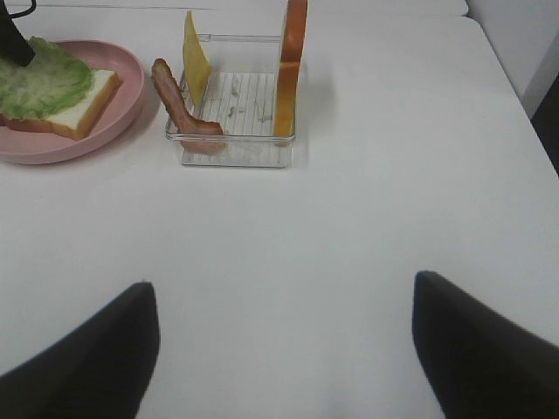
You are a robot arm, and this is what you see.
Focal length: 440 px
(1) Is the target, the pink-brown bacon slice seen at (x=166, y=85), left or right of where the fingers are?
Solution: It's left for the pink-brown bacon slice seen at (x=166, y=85).
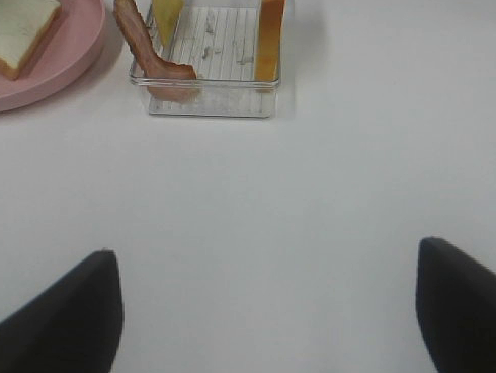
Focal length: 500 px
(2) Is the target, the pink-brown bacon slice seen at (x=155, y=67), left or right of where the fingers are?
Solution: It's left for the pink-brown bacon slice seen at (x=155, y=67).
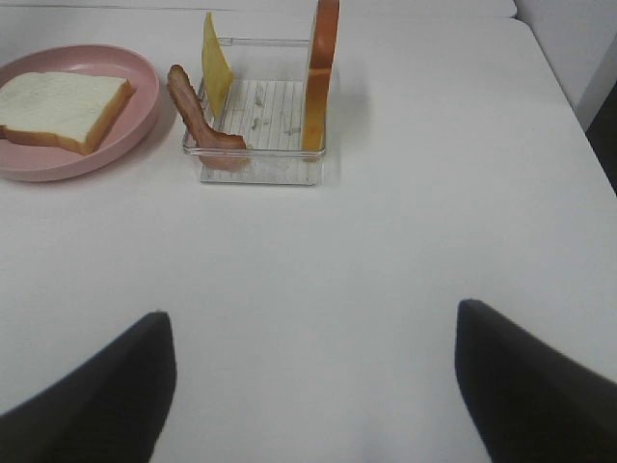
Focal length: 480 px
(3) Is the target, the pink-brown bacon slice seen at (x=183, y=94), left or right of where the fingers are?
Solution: It's left for the pink-brown bacon slice seen at (x=183, y=94).
